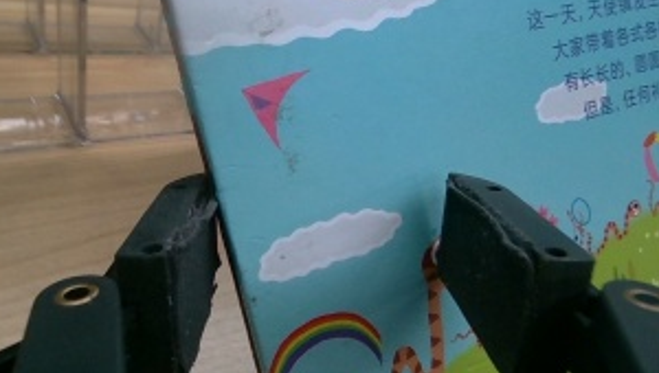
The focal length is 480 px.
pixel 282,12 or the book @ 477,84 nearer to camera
Pixel 282,12.
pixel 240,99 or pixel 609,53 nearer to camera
Pixel 240,99.
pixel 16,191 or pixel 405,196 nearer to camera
Pixel 405,196.
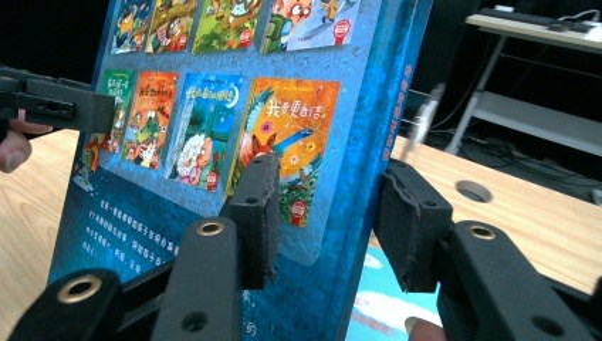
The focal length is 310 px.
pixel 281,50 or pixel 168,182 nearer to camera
Pixel 281,50.
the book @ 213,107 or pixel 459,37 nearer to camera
The book @ 213,107.
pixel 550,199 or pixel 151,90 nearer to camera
Pixel 151,90.
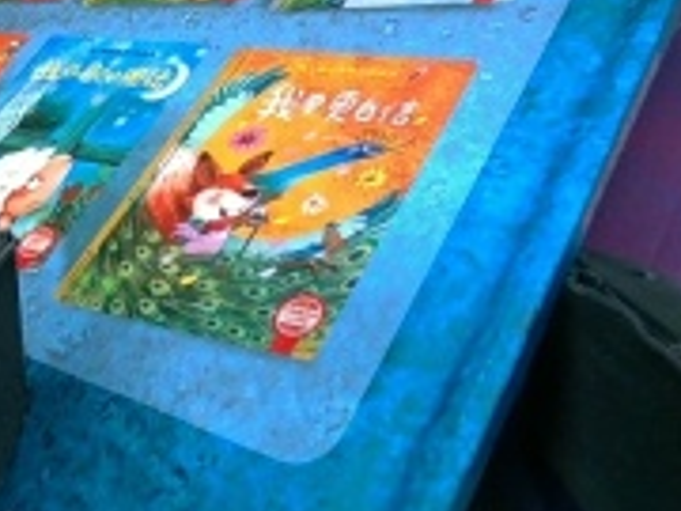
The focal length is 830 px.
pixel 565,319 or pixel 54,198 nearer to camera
Pixel 565,319.
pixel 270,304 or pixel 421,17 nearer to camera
Pixel 270,304.
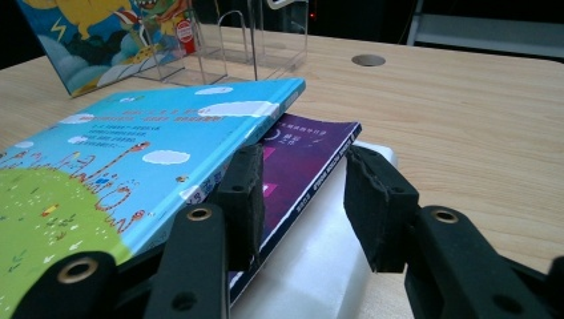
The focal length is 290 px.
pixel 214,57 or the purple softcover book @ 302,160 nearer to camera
The purple softcover book @ 302,160.
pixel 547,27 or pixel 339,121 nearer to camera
Pixel 339,121.
